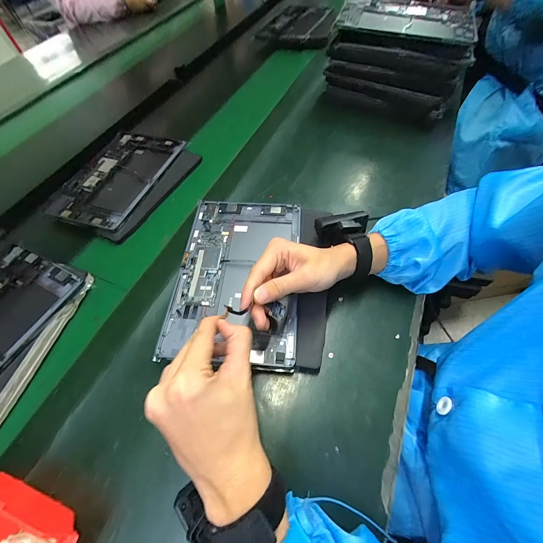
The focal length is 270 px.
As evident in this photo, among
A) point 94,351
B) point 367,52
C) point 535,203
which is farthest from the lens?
point 367,52

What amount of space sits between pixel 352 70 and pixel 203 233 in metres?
0.46

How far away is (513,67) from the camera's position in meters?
0.58

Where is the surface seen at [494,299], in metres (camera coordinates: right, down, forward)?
(0.804, 0.101, 0.986)

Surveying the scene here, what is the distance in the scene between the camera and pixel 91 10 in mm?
1044

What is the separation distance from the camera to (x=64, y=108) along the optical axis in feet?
4.48

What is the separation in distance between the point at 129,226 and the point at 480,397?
1.736 feet

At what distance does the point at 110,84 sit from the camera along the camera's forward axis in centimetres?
128.6

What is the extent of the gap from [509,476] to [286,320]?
234 mm

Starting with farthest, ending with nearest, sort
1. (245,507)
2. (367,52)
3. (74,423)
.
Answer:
(367,52) > (74,423) > (245,507)

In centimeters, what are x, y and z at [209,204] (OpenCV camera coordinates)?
(-10.3, -11.2, 45.5)

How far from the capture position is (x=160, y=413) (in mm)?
184

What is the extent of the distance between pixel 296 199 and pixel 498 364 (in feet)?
1.18

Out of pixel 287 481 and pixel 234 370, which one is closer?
pixel 234 370

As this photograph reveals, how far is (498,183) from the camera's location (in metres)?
0.33

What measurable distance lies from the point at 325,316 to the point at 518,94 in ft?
2.29

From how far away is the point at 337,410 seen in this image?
0.31 metres

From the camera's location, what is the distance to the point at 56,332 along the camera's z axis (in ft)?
1.21

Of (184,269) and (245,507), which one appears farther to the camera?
(184,269)

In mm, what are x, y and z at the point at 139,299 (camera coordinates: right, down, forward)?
(-188, 40, 389)

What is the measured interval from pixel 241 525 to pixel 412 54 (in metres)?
0.69

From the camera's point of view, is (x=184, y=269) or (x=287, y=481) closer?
(x=287, y=481)

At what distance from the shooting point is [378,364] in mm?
338
